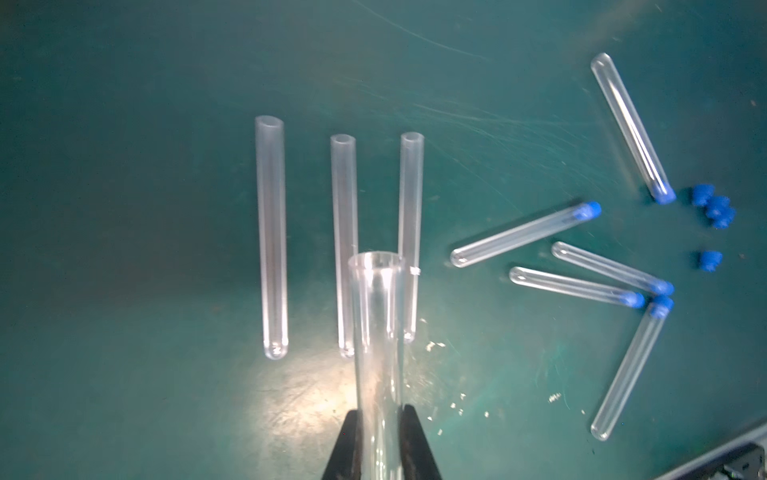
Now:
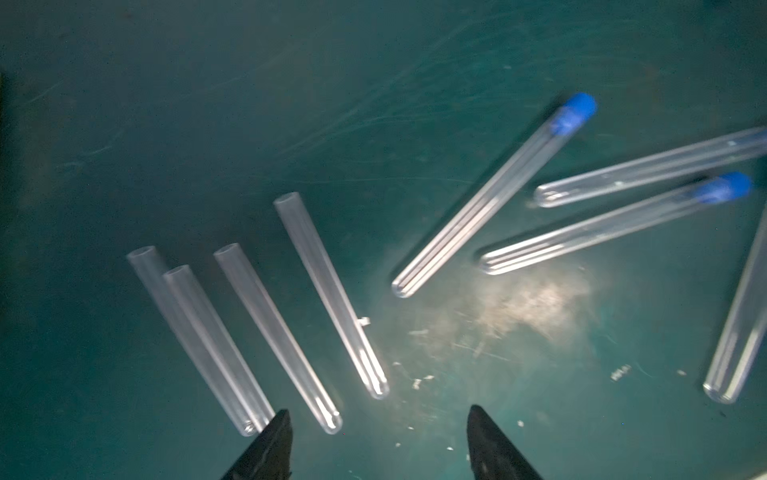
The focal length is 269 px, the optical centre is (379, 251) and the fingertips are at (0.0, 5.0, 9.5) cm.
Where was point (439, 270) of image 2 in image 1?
[485, 260]
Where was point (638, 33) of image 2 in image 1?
[618, 192]
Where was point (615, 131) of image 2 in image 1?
[595, 236]
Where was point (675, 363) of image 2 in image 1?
[581, 403]
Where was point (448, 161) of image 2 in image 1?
[515, 192]
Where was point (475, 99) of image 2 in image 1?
[542, 167]
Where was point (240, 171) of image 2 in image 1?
[382, 93]
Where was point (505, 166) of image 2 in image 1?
[543, 218]
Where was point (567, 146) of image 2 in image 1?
[575, 228]
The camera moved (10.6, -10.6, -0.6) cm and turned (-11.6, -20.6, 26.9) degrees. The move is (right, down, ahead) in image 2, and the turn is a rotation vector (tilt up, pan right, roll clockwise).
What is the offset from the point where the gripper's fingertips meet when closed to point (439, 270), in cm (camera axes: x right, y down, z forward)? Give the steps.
Same point in image 1: (485, 260)
Lens distortion: small
Without the rotation = (485, 260) rotated by (11.6, 20.6, -26.9) degrees = (600, 111)
Parallax in x = 600 - 439 = 161 px
Pixels from centre = 600 - 379 = 221 px
Depth = (focal length * move right - pixels from centre * move ahead) / parallax = (269 * 10.6 - 221 * (-0.6)) / 161 = (2851.4 - (-132.6)) / 161 = 2984 / 161 = 18.5 cm
Right of the camera = (x - centre x) * depth / focal length = (439 - 379) * 18.5 / 269 = 4.1 cm
Down from the camera = (y - centre y) * depth / focal length = (270 - 251) * 18.5 / 269 = 1.3 cm
Offset = (right, down, depth) - fingertips = (4.1, 1.3, 18.5) - (0.0, 5.0, 9.5) = (4.1, -3.7, 9.0) cm
Between the fingers? no
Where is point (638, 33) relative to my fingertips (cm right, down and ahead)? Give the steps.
Same point in image 1: (618, 192)
Lens distortion: small
Without the rotation = (618, 192) rotated by (11.6, 20.6, -26.9) degrees = (828, -148)
Parallax in x = 828 - 638 = 190 px
Pixels from centre = 828 - 379 = 449 px
Depth = (focal length * move right - pixels from centre * move ahead) / parallax = (269 * 10.6 - 449 * (-0.6)) / 190 = (2851.4 - (-269.4)) / 190 = 3120.8 / 190 = 16.4 cm
Right of the camera ~ 15.8 cm
Down from the camera ~ -12.5 cm
Offset = (right, down, depth) - fingertips = (15.8, -12.5, 16.4) - (0.0, 5.0, 9.5) = (15.8, -17.5, 6.9) cm
Between the fingers? no
